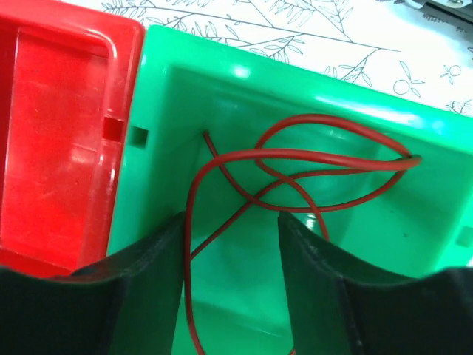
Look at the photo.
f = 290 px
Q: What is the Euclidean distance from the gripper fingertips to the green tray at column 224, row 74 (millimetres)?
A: 80
